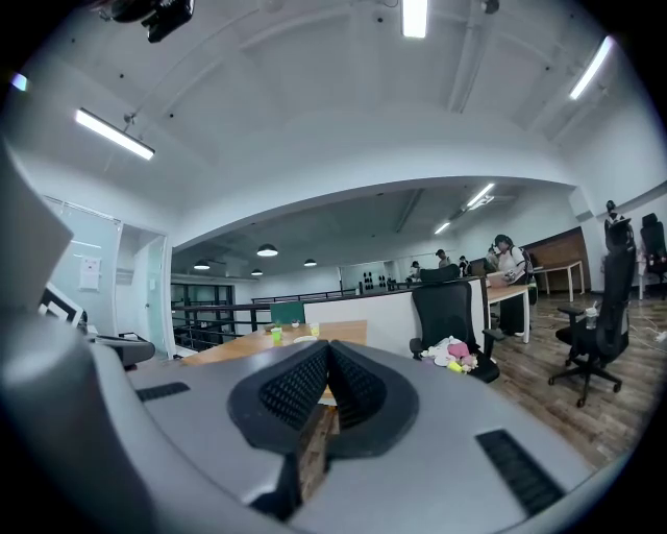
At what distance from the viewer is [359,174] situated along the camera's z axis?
1.64m

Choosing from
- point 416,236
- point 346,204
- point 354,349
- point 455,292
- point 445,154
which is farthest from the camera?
point 416,236

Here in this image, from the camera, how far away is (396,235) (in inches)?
208.16

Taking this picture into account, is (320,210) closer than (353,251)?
Yes

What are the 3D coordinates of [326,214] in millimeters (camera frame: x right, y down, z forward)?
(-136, -1396, 4325)

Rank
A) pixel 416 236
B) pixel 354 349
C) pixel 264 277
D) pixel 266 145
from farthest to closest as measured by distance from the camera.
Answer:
pixel 264 277 → pixel 416 236 → pixel 266 145 → pixel 354 349

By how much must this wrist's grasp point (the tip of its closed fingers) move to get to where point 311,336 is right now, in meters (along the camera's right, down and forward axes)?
(-0.136, 0.456, 0.929)

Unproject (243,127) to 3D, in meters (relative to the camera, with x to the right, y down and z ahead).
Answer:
(-1.396, -2.153, 1.821)

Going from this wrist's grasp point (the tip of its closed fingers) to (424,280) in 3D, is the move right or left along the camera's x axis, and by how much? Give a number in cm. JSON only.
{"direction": "right", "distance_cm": 80.8}

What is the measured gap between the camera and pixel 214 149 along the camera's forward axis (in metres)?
2.01

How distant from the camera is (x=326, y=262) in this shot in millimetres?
5582

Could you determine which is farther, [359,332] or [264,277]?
[264,277]

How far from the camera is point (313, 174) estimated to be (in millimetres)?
1769

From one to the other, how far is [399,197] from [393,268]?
2.42 m

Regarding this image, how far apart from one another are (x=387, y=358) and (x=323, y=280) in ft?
18.39

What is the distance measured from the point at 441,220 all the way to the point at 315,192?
515.1 cm

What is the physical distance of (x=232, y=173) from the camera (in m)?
2.13

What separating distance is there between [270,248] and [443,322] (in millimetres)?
3544

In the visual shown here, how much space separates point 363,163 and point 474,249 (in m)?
5.29

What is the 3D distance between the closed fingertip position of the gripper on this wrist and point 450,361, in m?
1.25

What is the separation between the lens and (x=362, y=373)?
0.232ft

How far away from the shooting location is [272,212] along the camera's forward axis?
191.4 centimetres

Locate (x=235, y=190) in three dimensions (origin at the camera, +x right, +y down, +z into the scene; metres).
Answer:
(-1.482, -1.127, 2.064)

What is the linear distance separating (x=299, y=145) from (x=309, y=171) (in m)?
0.54

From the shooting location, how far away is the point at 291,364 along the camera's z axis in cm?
7.2

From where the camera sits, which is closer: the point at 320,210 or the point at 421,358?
the point at 421,358

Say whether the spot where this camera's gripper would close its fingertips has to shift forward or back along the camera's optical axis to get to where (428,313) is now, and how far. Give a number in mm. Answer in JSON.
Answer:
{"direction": "forward", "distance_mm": 1049}
